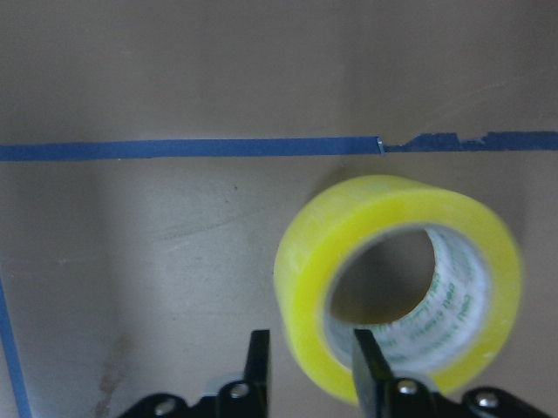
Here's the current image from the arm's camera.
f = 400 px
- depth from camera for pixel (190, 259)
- It's roughly 25.3 cm from the lens.
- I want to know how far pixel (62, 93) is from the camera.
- Its depth is about 23.5 cm.
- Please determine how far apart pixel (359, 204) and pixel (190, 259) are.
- I get 12.2 cm.
